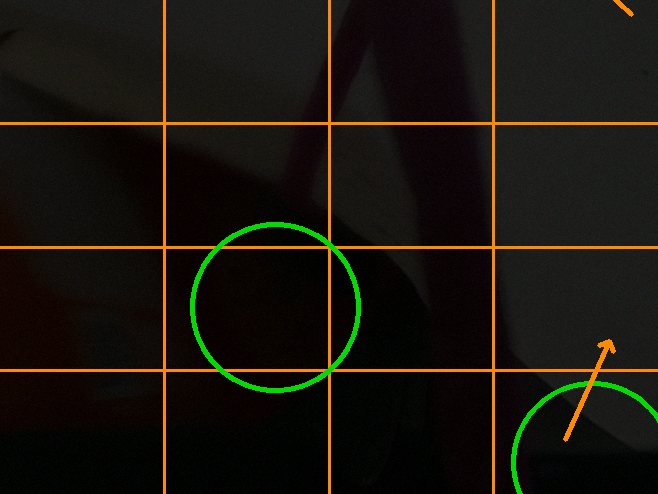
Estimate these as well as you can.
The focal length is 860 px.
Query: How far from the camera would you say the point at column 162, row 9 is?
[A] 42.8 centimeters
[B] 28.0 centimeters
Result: A
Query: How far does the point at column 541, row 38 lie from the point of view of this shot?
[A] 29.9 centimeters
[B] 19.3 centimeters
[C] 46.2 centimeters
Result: C
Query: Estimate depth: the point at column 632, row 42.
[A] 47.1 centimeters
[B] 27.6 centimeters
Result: A
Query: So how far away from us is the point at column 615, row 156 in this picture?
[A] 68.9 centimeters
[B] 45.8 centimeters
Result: B
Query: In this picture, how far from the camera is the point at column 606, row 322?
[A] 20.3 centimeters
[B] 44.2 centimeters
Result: B
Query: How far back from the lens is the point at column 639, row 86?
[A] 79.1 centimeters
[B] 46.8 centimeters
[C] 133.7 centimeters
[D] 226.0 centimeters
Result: B
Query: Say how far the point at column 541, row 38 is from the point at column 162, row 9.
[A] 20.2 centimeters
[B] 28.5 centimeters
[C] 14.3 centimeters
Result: A
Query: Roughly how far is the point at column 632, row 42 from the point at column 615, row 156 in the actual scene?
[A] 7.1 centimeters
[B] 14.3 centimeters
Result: A
